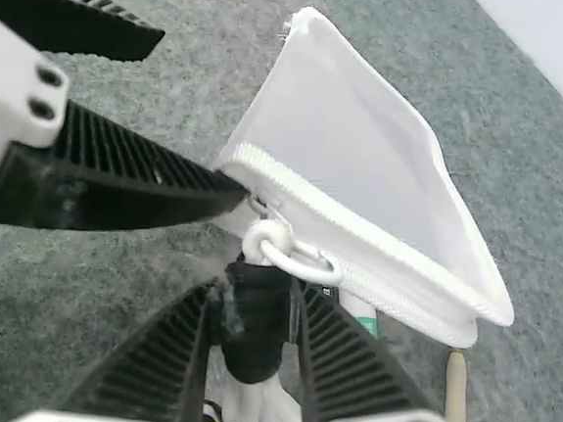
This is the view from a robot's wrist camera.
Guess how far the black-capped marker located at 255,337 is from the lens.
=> around 4.8 in
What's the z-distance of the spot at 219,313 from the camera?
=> around 4.8 in
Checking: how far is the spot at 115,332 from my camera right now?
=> around 9.0 in
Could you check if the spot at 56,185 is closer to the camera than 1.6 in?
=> no
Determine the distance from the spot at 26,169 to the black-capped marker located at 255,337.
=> around 2.8 in
